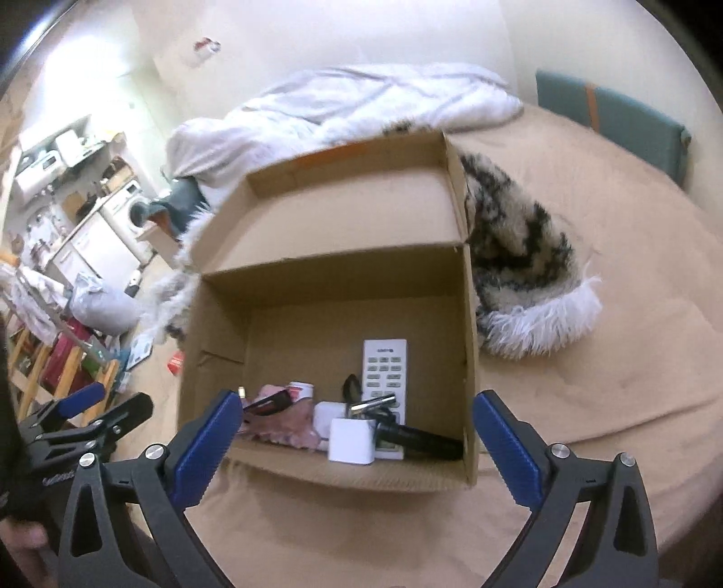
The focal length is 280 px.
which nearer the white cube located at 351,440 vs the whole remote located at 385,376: the white cube
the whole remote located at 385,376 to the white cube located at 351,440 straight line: 7.1 cm
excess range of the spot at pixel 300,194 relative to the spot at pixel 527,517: 17.5 cm
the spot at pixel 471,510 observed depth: 19.2 cm
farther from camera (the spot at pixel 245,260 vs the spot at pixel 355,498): the spot at pixel 245,260
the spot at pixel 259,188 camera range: 37.0 cm
